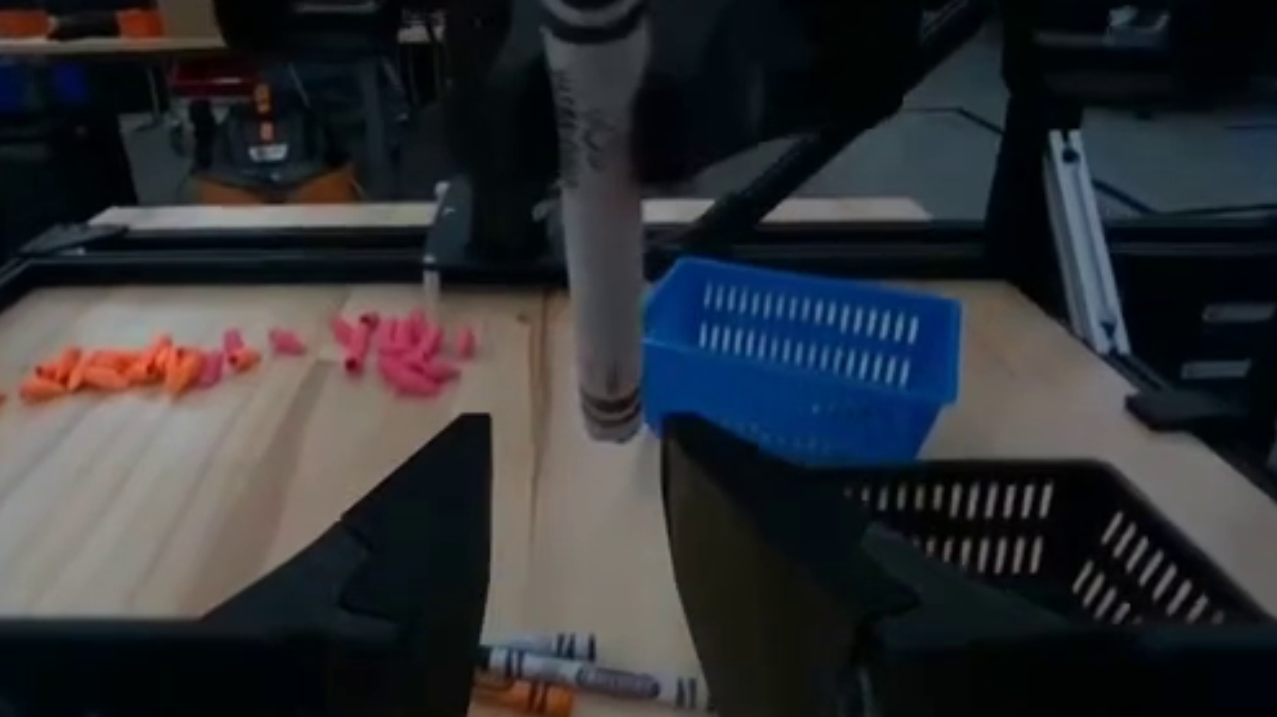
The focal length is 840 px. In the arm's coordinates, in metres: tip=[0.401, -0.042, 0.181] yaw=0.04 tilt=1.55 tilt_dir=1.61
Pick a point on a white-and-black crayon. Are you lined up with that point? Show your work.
White-and-black crayon: pixel (514, 664)
Spot straight below the gripper: below the picture
Error right in the picture ≈ -0.015 m
Error up in the picture ≈ 0.139 m
Picture right, in the arm's axes = (cos(yaw), sin(yaw)) = (cos(0.04), sin(0.04)) = (0.999, 0.040)
Picture up, in the arm's axes = (-sin(yaw), cos(yaw)) = (-0.040, 0.999)
Move = error right × picture right + error up × picture up = -0.015 × (0.999, 0.040) + 0.139 × (-0.040, 0.999) = (-0.021, 0.138) m
Target = tip + move = (0.401, -0.042) + (-0.021, 0.138) = (0.380, 0.096) m
Distance to move = √((-0.021)² + 0.138²) = 0.140 m
Lined up (within 0.02 m)? 0.140 ≥ 0.02, so no
